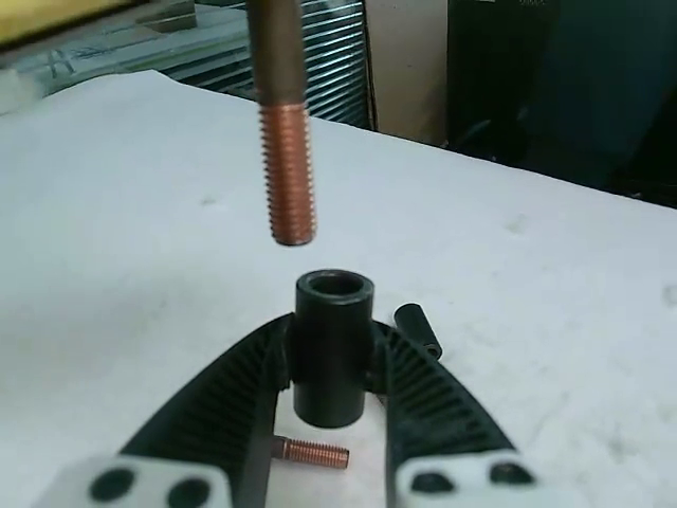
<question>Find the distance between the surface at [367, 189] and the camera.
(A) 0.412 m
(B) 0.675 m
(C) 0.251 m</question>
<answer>(A)</answer>
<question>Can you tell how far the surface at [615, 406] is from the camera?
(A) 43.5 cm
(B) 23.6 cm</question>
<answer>(B)</answer>
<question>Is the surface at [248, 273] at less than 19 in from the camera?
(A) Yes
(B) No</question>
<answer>(A)</answer>
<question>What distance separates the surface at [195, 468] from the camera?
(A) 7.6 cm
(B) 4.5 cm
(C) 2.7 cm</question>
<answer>(A)</answer>
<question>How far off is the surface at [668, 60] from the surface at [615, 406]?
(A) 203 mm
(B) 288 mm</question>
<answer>(B)</answer>
